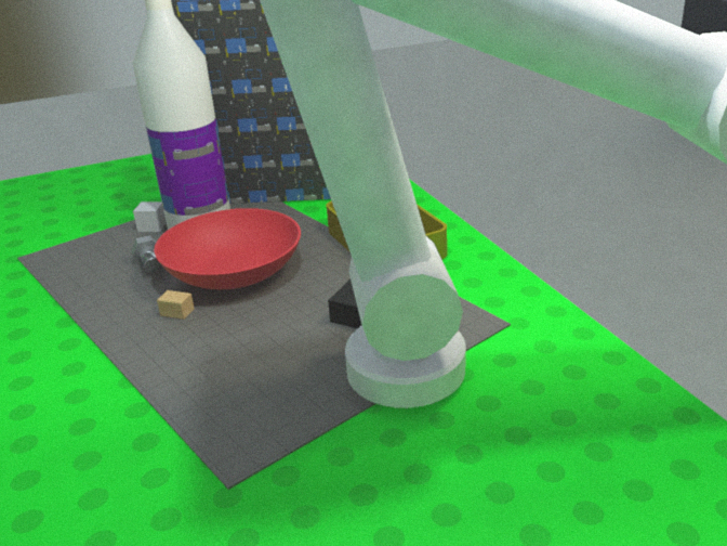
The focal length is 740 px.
Order the bowl at (228, 247) and point (665, 47) by distance to the camera: which is closest?
point (665, 47)
Estimate the camera's range to the bolt at (146, 254). Answer in cm.
around 93.8 cm
How far apart are the bolt at (146, 254) and the bowl at (228, 247) in real space, point to point (cm)?
around 10.2 cm
Estimate depth: point (230, 276). Answer in cm.
around 84.3 cm
Estimate depth: the block at (149, 217). Answer in cm.
around 103.9 cm
What's the length of the vector from point (665, 47) to the block at (149, 217) (cm)?
around 72.8 cm
Distance of point (214, 5) relative to point (468, 426) (cm)?
around 64.8 cm
